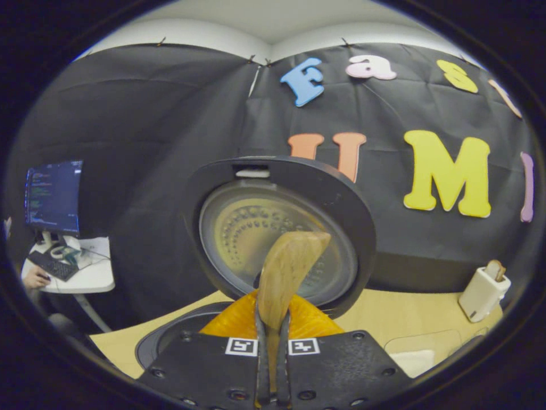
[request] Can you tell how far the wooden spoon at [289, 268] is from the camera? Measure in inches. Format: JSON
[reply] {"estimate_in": 3.9}
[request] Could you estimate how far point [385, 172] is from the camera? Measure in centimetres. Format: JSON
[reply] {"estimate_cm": 57.1}
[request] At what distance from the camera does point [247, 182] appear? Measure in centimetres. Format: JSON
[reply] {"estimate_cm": 13.6}
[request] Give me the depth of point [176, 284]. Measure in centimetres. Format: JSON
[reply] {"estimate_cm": 79.1}
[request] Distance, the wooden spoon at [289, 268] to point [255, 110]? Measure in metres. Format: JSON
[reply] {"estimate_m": 0.977}
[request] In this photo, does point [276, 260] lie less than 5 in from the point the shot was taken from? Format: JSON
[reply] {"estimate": true}
